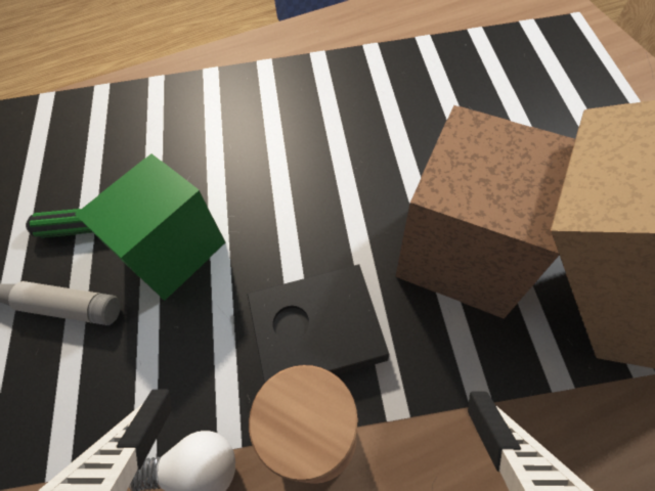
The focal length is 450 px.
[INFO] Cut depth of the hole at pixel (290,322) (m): 0.004 m
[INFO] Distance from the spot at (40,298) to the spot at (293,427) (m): 0.175 m
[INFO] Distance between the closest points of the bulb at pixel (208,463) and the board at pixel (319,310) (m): 0.029 m
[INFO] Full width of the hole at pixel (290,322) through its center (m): 0.020 m
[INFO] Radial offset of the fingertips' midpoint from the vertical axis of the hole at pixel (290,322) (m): 0.057 m
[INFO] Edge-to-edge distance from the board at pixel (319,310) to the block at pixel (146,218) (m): 0.041 m
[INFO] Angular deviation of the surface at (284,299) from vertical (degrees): 90 degrees
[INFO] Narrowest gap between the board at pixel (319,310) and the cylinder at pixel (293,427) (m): 0.006 m
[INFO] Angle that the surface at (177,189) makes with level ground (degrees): 0 degrees
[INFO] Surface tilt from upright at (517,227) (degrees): 90 degrees
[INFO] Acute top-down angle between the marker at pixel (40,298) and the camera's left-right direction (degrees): 10 degrees
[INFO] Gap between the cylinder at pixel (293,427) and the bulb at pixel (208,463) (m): 0.017 m
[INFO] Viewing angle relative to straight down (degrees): 28 degrees
